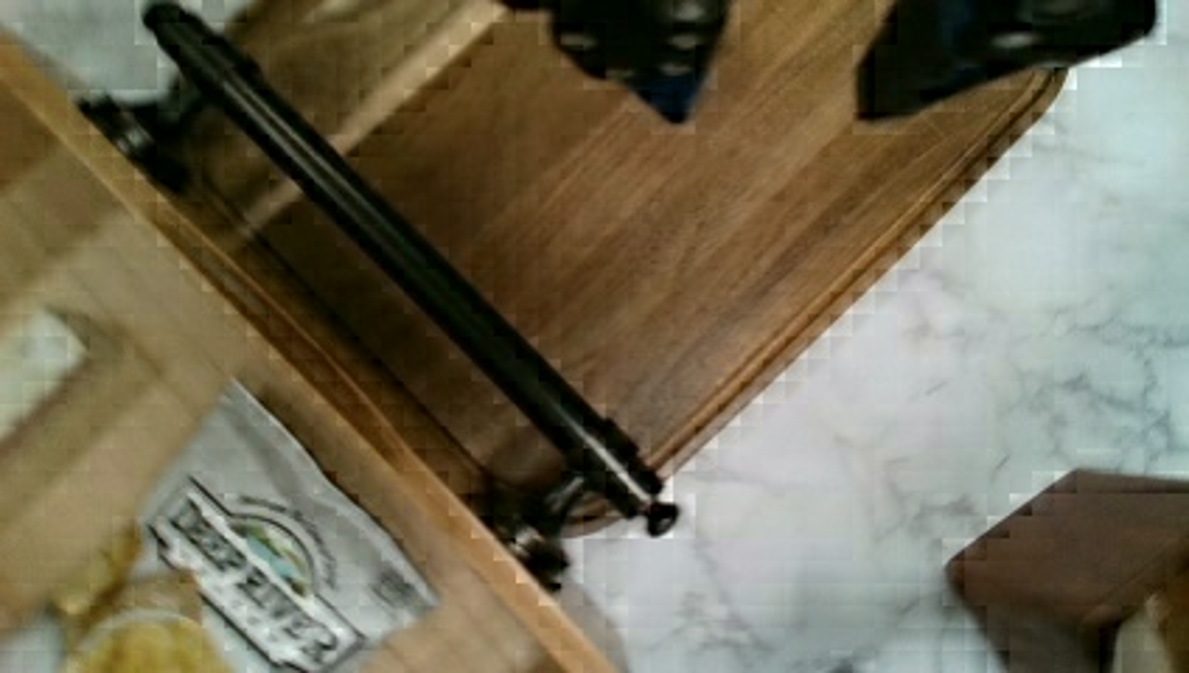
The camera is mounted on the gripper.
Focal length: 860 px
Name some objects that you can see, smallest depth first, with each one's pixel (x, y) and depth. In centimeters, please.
- silver snack bag: [290, 573], 35.6 cm
- wooden drawer: [82, 231], 39.7 cm
- wooden cutting board: [668, 273], 42.1 cm

